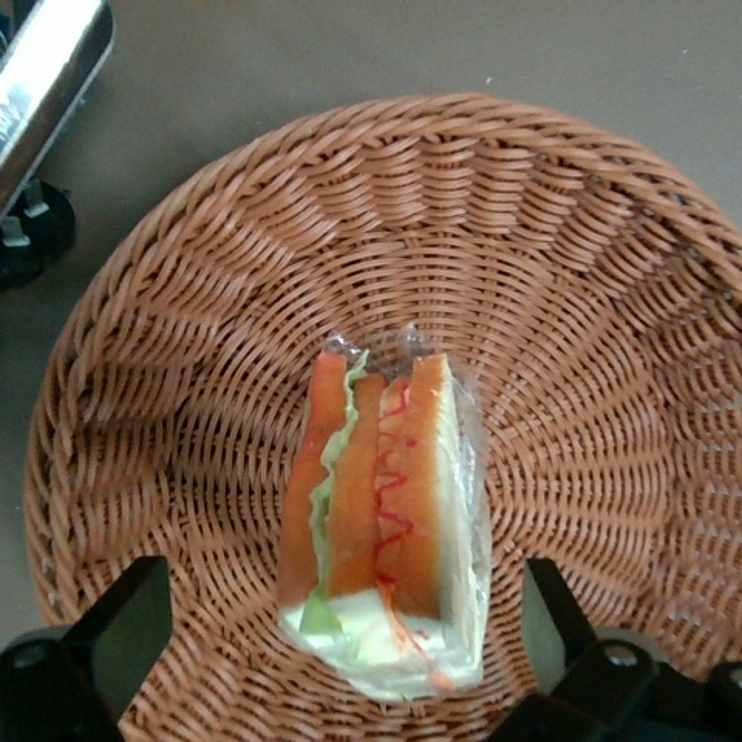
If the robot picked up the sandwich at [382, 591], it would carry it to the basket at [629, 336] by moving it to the right in the frame.
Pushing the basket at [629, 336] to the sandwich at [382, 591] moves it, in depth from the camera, closer
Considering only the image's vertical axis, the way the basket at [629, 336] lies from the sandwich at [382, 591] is up.
